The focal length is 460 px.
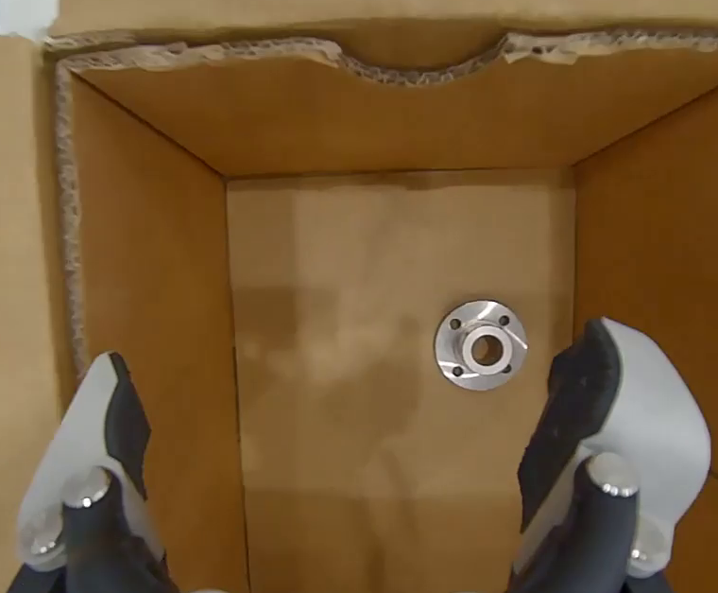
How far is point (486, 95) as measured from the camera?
6.76 inches

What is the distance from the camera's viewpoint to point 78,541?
0.225 feet

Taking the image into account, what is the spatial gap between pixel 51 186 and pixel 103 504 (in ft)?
0.360

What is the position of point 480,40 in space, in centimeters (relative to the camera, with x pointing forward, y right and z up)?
(14.1, 3.6, 7.7)

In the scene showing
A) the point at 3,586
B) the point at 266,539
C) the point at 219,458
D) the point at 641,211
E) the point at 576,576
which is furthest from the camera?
the point at 266,539

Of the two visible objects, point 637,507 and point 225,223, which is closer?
point 637,507

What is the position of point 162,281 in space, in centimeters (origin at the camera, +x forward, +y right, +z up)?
(19.9, -8.8, 0.6)

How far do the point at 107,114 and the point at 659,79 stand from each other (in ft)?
0.633

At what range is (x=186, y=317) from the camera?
22.2 cm

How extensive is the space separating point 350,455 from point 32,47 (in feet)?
0.838

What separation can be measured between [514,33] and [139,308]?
0.533 feet

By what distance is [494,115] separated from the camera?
0.632 feet

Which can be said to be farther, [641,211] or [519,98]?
[641,211]

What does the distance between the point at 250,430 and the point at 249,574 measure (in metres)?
0.104

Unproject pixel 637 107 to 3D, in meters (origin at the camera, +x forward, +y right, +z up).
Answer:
(0.181, 0.110, 0.075)

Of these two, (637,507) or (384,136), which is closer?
(637,507)

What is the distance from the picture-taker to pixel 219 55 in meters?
0.140

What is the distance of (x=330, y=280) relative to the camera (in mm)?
287

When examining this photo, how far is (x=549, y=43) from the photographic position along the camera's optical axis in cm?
13.7

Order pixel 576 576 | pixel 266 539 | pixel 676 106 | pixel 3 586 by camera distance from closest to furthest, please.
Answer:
pixel 576 576
pixel 3 586
pixel 676 106
pixel 266 539

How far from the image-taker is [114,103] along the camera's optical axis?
0.548ft

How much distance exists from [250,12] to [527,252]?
0.206 metres

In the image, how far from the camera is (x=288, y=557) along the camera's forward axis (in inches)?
11.65
